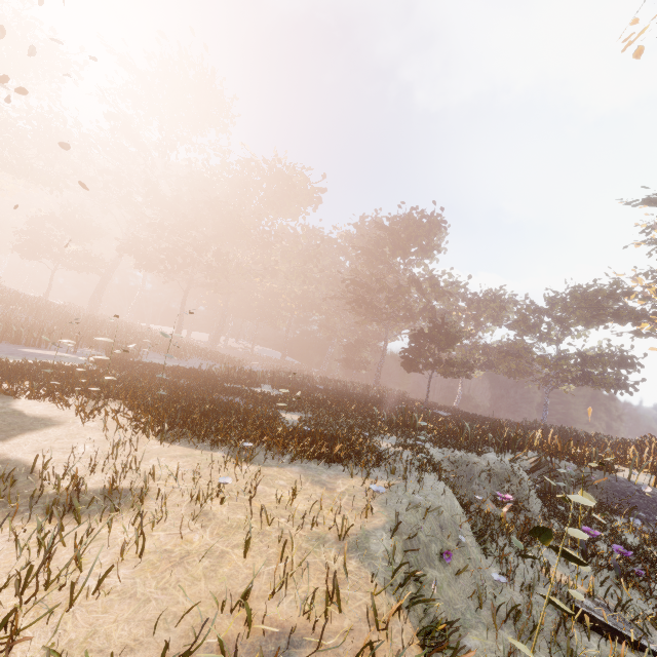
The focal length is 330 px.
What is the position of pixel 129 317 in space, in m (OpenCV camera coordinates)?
(-47.24, -2.56, 78.12)

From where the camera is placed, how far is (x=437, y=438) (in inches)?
502

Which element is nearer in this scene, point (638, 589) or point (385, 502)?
point (385, 502)

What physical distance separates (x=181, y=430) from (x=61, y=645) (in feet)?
17.5

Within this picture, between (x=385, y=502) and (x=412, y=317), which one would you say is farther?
(x=412, y=317)

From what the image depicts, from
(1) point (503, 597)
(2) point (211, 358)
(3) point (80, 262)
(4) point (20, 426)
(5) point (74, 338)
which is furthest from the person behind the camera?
(3) point (80, 262)

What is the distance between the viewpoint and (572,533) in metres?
4.82

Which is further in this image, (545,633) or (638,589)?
(638,589)

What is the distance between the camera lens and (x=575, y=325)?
139 feet

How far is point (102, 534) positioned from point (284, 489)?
2518mm

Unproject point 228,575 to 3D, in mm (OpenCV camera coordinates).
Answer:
(-1007, 2484, 3305)

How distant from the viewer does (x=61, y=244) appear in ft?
144

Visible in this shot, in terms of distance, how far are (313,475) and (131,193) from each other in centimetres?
4807

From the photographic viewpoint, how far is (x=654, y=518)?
37.1 ft

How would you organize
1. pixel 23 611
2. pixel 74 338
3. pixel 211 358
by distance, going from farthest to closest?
pixel 211 358
pixel 74 338
pixel 23 611

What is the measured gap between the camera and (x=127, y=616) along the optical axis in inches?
106

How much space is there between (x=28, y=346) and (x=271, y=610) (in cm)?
2260

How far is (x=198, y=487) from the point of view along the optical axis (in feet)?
16.7

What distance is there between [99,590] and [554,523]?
10521 millimetres

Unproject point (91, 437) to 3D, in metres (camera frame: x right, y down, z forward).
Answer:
(-4.58, 2.12, 6.36)

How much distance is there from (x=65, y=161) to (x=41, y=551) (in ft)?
171

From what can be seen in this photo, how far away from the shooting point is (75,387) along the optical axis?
8.98 metres

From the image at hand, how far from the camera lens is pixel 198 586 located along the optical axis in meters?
3.11
